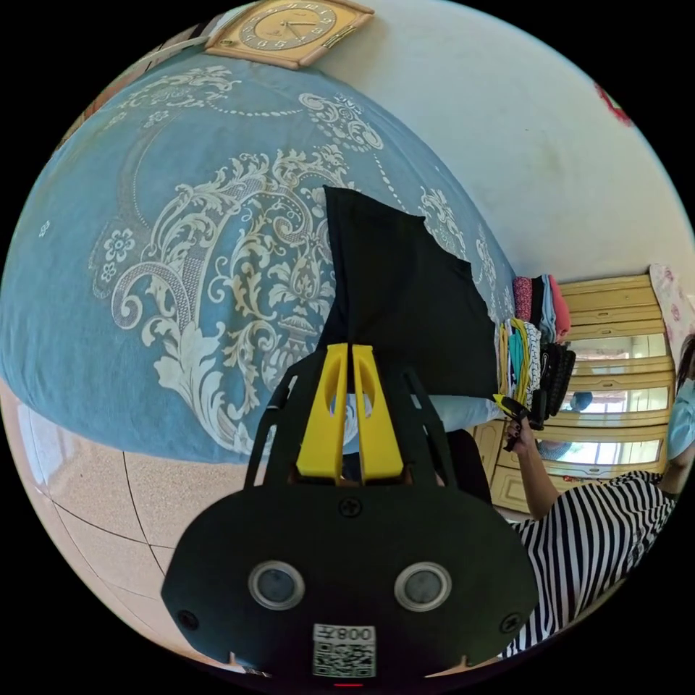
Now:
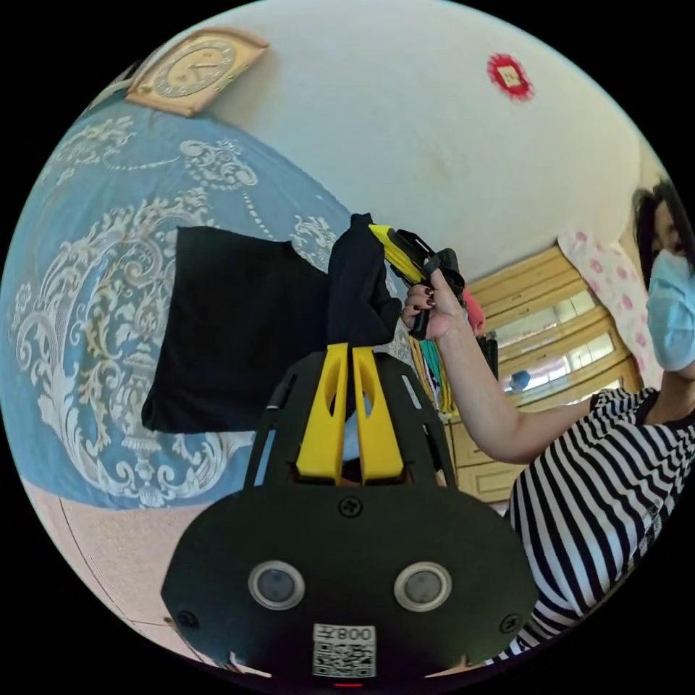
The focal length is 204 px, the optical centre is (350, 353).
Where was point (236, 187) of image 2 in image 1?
[366, 149]
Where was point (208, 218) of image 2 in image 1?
[349, 180]
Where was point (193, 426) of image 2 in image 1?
hidden
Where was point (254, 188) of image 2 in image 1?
[382, 152]
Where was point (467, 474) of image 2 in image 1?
[502, 476]
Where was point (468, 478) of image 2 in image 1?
[502, 481]
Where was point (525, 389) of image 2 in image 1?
[583, 411]
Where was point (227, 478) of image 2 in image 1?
[358, 438]
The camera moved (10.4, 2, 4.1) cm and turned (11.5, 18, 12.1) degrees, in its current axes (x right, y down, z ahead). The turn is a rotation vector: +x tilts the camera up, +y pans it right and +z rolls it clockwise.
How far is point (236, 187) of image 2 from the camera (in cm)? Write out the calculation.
In image 1: (366, 149)
Lens distortion: too large to triangulate
Estimated depth ≈ 33.1 cm
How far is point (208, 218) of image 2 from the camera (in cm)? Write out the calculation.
In image 1: (349, 180)
Lens distortion: too large to triangulate
Estimated depth ≈ 26.4 cm
